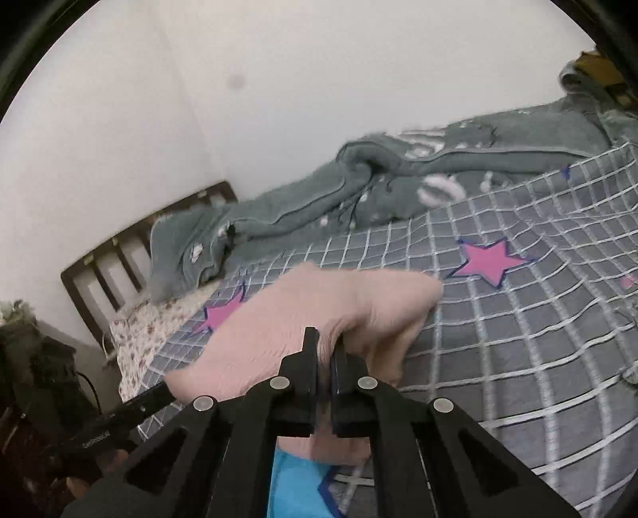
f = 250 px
The camera sees the dark wooden headboard at <119, 255> at a depth of 745 mm.
The camera sees the point at <150, 314> at a depth of 673 mm.
The camera sees the point at <140, 154> at a depth of 804 mm.
